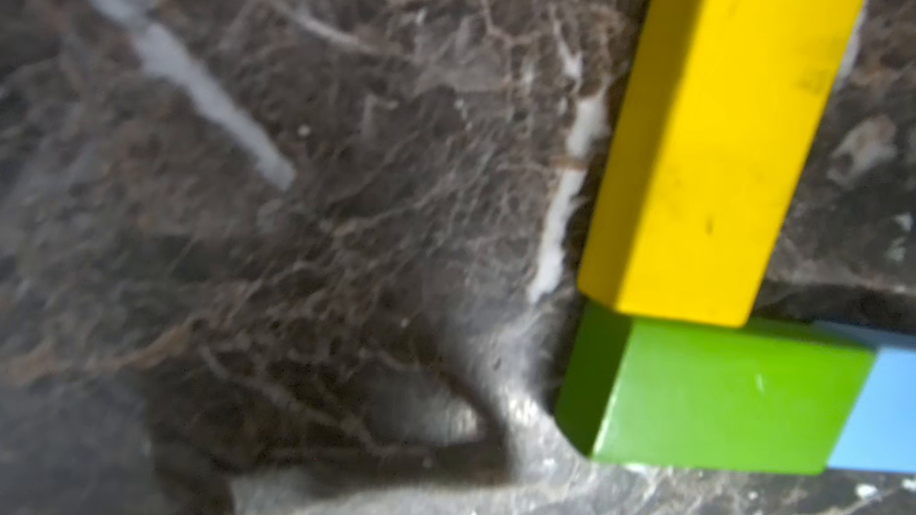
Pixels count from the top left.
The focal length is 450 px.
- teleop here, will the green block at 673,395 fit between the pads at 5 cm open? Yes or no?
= yes
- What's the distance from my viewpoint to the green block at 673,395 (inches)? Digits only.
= 3.5
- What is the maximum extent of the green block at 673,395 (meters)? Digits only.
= 0.062
